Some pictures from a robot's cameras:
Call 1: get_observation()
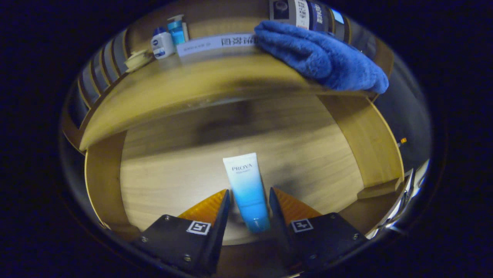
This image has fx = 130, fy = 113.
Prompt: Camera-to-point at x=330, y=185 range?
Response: roughly 15 centimeters

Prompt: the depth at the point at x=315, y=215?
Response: roughly 8 centimeters

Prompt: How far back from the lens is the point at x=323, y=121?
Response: roughly 22 centimeters

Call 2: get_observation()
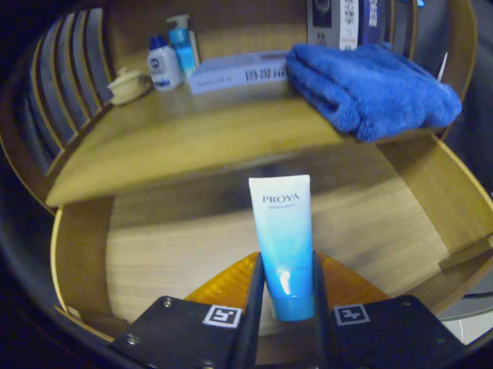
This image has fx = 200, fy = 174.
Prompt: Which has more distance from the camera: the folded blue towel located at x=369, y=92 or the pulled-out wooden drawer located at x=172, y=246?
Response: the pulled-out wooden drawer

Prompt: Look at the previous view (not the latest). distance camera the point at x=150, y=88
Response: roughly 10 centimeters

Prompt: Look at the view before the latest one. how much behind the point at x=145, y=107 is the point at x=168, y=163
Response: roughly 9 centimeters

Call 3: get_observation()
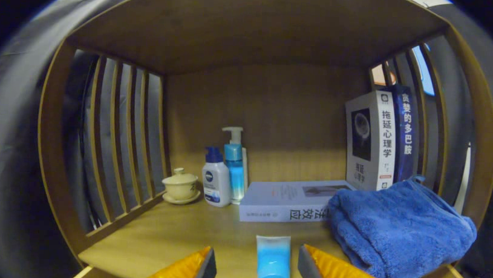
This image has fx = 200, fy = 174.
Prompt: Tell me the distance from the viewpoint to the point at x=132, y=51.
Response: roughly 31 centimeters

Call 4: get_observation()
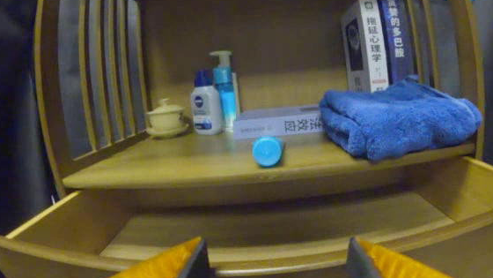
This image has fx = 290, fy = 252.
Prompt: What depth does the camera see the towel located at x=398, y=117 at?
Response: roughly 26 centimeters

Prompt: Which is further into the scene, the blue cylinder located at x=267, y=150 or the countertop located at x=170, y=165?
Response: the countertop

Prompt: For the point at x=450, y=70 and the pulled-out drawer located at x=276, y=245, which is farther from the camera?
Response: the point at x=450, y=70

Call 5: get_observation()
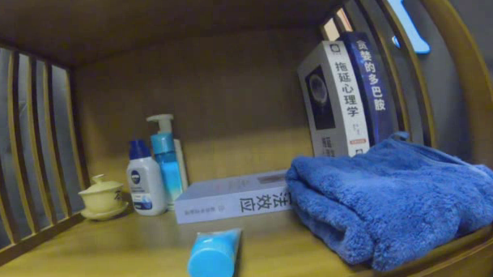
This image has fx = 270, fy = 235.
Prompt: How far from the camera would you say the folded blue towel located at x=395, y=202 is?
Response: roughly 14 centimeters

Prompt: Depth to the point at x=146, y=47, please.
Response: roughly 51 centimeters

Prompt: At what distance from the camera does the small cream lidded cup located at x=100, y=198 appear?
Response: roughly 38 centimeters

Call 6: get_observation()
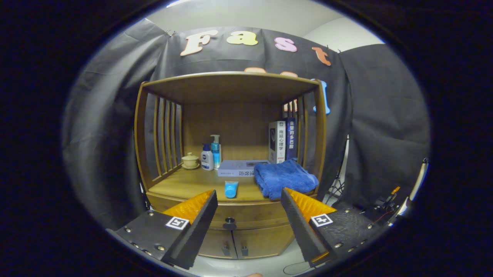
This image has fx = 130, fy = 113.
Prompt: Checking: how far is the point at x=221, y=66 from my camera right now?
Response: roughly 64 centimeters

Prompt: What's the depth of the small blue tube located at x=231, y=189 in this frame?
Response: roughly 32 centimeters

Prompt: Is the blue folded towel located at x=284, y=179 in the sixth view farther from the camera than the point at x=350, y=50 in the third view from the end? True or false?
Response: false

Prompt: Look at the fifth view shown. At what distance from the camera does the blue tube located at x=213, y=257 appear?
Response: roughly 15 centimeters

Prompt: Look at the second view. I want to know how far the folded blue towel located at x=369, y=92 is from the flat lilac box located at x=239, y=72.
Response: roughly 21 centimeters

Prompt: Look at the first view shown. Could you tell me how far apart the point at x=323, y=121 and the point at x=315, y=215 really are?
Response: roughly 21 centimeters

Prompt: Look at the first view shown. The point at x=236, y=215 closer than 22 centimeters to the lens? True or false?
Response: true

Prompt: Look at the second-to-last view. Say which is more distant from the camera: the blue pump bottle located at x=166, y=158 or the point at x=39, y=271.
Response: the blue pump bottle located at x=166, y=158

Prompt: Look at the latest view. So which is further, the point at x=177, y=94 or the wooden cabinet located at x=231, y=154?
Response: the wooden cabinet located at x=231, y=154

